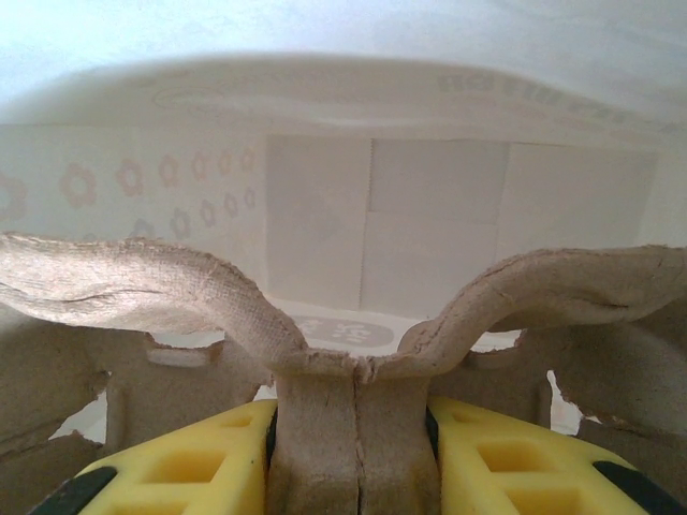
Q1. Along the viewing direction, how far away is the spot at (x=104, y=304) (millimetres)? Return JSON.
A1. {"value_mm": 74}

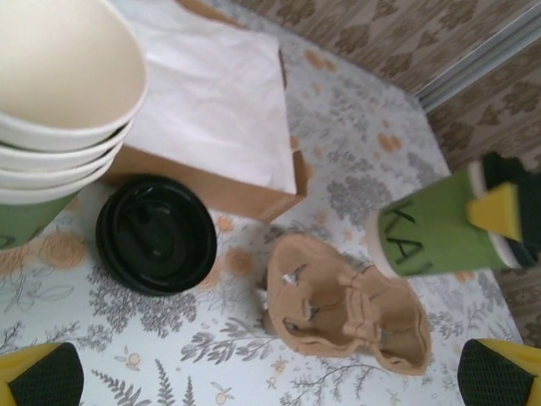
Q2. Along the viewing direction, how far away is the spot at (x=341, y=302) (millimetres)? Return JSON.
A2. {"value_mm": 362}

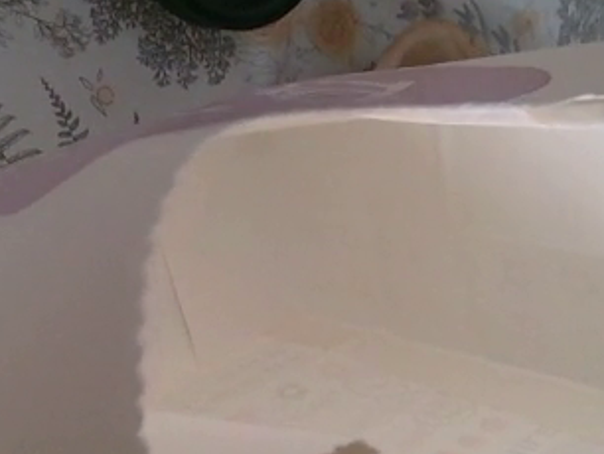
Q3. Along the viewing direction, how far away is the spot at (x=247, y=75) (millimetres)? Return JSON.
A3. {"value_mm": 362}

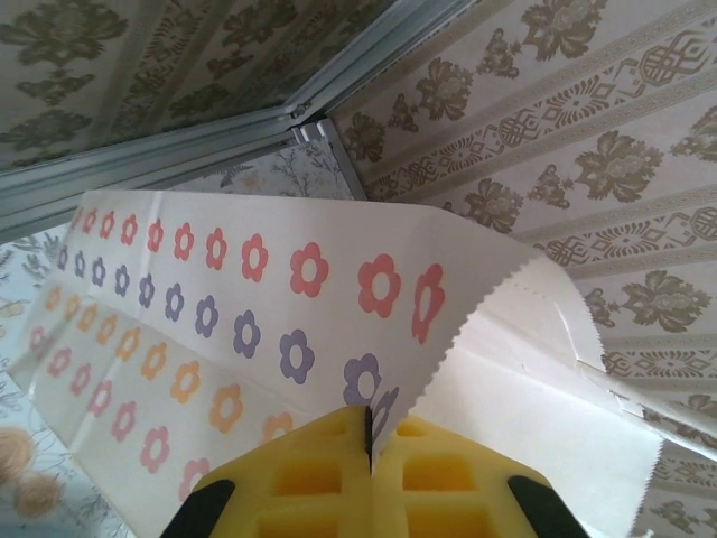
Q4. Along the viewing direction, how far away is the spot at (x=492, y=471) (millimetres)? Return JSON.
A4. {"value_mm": 65}

